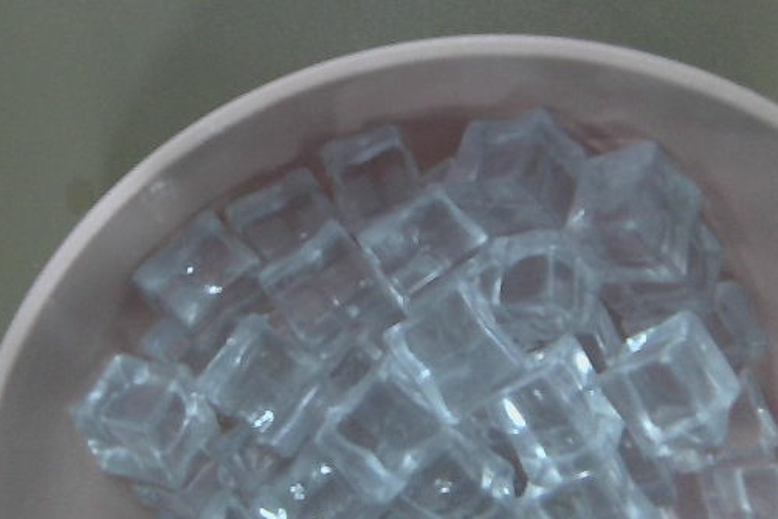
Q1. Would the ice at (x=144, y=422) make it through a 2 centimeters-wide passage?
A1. no

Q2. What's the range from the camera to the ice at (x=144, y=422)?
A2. 17.3 centimeters

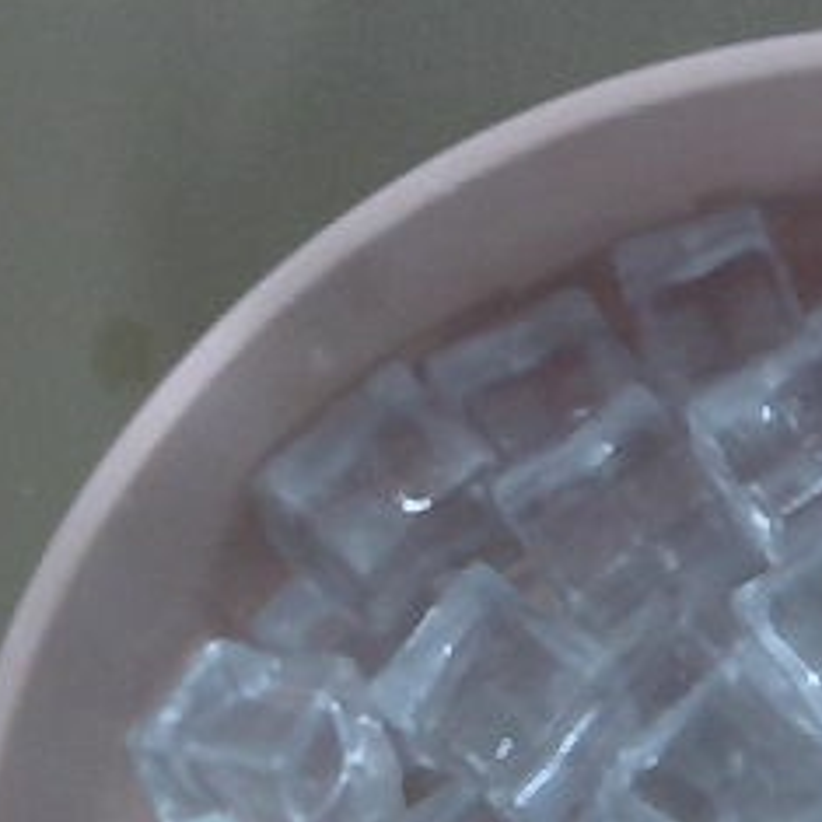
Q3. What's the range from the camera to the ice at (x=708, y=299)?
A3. 20.0 centimeters

